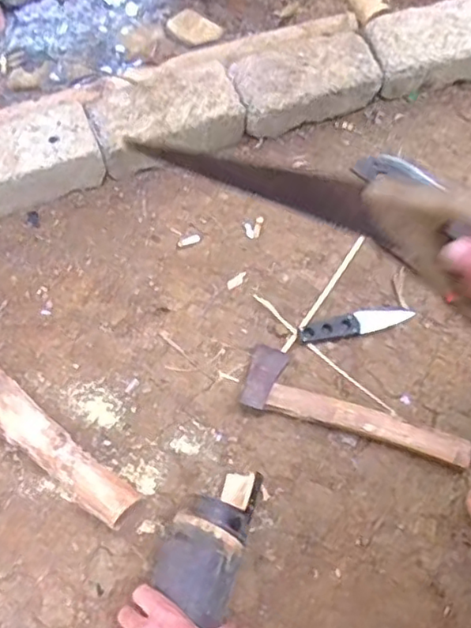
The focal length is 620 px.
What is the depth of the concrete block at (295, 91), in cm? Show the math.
Edges: (241, 102), (376, 61)
Actual span ≈ 20.6 cm
Apparent span = √((376 − 241)² + (102 − 61)²) = 141 px
Depth = focal length × actual span ÷ apparent span = 620 × 20.6 ÷ 141 = 90.6 cm
